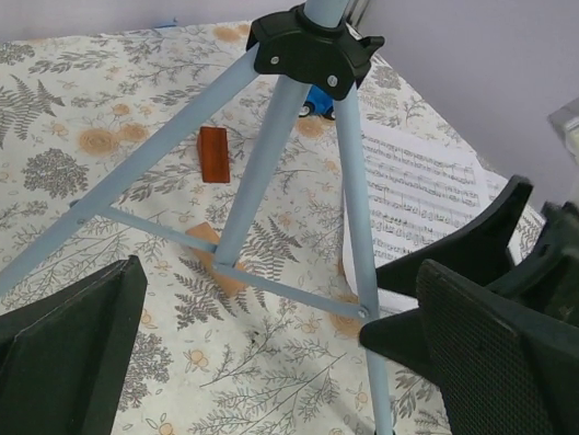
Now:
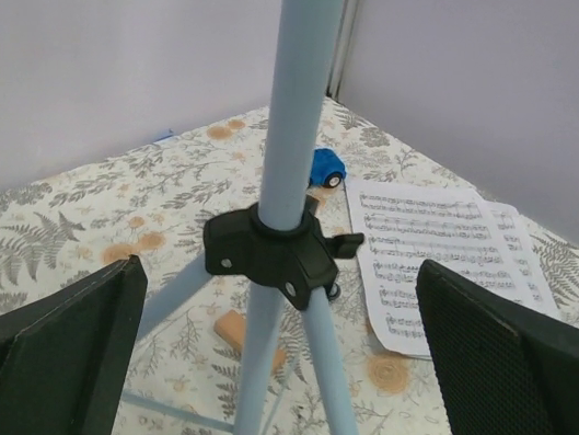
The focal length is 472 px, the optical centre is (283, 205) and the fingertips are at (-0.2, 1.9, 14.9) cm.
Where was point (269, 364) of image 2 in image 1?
[233, 285]
